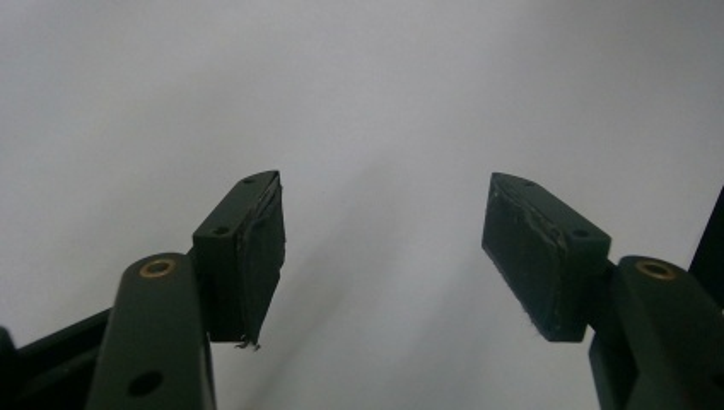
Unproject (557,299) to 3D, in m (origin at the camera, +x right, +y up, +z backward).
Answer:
(0.041, -0.020, -0.077)

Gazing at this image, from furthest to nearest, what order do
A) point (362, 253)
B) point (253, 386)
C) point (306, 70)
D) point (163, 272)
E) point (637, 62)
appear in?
point (637, 62) → point (306, 70) → point (362, 253) → point (253, 386) → point (163, 272)

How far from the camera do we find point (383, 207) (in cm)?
16.1

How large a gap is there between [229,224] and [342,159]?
0.306 feet

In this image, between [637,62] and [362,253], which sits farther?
[637,62]

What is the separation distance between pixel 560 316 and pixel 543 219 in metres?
0.021

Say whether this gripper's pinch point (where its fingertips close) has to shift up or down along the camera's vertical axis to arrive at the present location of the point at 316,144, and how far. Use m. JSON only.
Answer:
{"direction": "up", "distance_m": 0.022}

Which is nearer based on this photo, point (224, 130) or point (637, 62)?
point (224, 130)

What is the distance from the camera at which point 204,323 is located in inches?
2.50

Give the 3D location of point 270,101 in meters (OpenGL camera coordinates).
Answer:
(-0.041, 0.047, -0.167)

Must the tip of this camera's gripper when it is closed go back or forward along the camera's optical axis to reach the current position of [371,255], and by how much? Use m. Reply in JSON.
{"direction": "forward", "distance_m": 0.046}

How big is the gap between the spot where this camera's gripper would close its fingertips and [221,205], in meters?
0.044

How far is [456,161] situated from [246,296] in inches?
4.88

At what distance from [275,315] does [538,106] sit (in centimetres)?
16.1

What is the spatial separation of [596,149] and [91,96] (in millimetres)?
236

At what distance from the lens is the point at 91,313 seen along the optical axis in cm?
13.3

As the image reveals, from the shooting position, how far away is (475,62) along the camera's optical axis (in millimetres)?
191

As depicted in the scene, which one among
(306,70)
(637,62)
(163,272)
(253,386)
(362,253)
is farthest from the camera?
(637,62)

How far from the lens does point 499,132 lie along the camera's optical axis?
0.181 meters

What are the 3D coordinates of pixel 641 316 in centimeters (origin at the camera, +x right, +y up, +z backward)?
(4.7, -1.9, -6.1)

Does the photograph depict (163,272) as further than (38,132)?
No

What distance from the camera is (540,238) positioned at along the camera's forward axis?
8.3 centimetres

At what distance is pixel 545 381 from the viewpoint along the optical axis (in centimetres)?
14.9

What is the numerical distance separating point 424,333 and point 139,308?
111mm

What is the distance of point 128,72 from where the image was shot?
0.162m

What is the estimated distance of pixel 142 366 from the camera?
52mm

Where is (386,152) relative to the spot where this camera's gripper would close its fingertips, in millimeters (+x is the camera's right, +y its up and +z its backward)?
(6, 19, -61)
